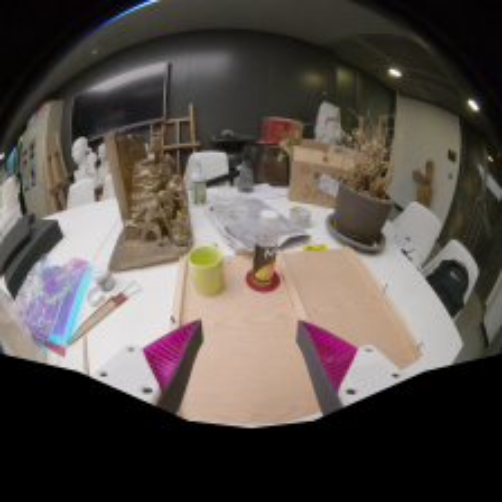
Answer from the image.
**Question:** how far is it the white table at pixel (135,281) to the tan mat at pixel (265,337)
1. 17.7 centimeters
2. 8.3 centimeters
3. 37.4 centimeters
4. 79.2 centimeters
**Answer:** 3. 37.4 centimeters

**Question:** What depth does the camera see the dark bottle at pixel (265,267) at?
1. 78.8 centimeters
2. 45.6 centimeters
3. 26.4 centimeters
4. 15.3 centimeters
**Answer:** 2. 45.6 centimeters

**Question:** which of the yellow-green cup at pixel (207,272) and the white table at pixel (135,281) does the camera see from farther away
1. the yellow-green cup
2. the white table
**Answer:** 2. the white table

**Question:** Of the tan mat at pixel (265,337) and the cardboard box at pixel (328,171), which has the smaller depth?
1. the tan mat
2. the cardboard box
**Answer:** 1. the tan mat

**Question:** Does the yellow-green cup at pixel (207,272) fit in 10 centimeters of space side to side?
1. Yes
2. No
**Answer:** 1. Yes

